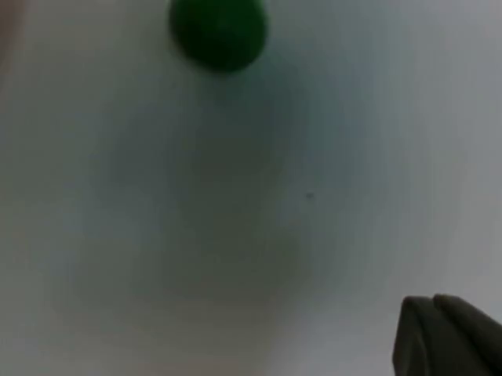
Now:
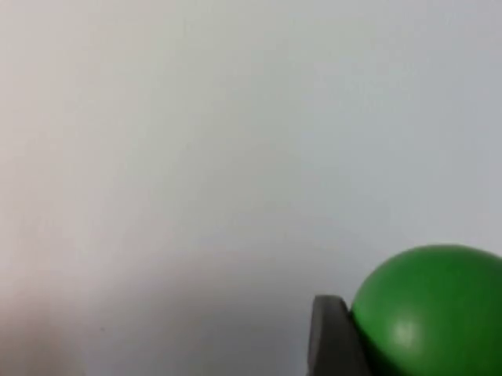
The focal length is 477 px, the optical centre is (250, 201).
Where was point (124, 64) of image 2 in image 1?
out of view
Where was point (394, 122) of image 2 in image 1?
out of view
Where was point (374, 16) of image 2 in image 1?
out of view
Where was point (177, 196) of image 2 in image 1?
out of view
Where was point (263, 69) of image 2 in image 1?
out of view
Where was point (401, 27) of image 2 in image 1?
out of view
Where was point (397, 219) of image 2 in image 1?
out of view
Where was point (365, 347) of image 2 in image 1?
on the gripper
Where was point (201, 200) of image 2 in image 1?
out of view
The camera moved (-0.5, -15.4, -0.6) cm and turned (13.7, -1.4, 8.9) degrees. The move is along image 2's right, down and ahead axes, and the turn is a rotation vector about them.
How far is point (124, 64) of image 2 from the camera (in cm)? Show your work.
In image 1: out of view, so can't triangulate
Depth ≈ 31.0 cm
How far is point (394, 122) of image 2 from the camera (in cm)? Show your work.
In image 1: out of view, so can't triangulate
Depth ≈ 30.2 cm
